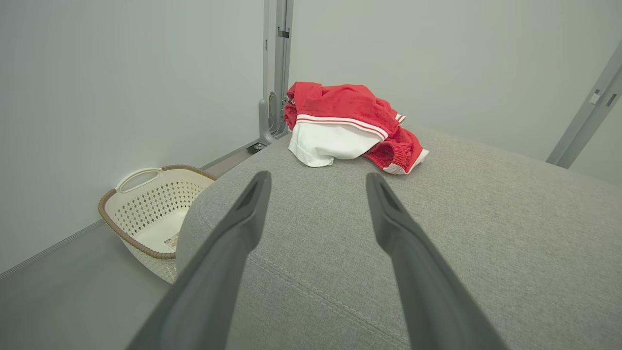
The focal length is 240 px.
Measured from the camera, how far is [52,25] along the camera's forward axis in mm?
376

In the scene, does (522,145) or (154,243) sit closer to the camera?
(154,243)

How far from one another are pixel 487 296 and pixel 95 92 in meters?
0.713

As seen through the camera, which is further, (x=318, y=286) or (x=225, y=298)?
(x=318, y=286)

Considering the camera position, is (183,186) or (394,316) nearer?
(394,316)

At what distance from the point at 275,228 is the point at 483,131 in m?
0.803

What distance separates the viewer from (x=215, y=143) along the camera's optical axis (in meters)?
0.816

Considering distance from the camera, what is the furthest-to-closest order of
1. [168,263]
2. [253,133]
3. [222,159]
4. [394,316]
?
[253,133] > [222,159] > [168,263] > [394,316]

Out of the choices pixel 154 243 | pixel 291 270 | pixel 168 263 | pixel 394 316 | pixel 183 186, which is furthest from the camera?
pixel 183 186

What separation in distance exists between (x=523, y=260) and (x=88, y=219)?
80.7 cm

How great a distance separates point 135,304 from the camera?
0.477 meters

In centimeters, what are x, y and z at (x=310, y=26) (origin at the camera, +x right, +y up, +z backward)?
(0.3, 51.6, -86.7)

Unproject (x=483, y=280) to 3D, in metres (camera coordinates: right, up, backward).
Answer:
(0.171, -0.112, -0.227)

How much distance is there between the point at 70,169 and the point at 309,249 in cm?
55.4

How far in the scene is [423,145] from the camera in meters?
0.445

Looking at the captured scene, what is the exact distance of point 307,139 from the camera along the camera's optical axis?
0.374m

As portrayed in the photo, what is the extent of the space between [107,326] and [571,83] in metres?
1.249

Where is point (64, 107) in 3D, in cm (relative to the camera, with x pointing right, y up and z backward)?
(-47.1, 11.4, -43.2)

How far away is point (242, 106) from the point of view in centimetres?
87.4

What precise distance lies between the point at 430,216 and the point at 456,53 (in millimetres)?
655

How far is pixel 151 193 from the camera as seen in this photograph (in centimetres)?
62.3

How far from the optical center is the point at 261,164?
1.183 ft

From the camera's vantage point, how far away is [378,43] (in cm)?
79.0
